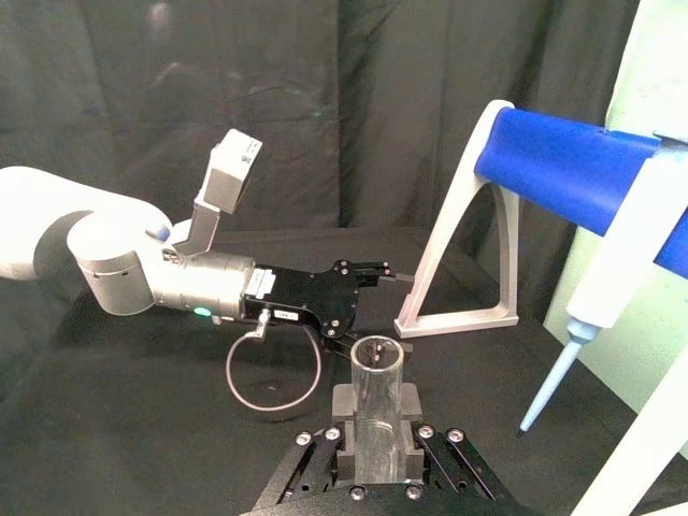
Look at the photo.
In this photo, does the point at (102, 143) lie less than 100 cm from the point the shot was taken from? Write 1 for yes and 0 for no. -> 1
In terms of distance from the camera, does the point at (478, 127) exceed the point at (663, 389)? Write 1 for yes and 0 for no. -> 1
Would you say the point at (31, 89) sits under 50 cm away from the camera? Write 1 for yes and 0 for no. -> 0
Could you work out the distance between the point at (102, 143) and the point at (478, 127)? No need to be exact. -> 62 cm or so.
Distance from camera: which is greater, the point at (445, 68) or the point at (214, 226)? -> The more distant is the point at (445, 68).
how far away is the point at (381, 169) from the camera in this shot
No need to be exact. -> Looks like 83 cm.
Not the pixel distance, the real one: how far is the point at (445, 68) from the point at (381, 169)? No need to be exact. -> roughly 21 cm
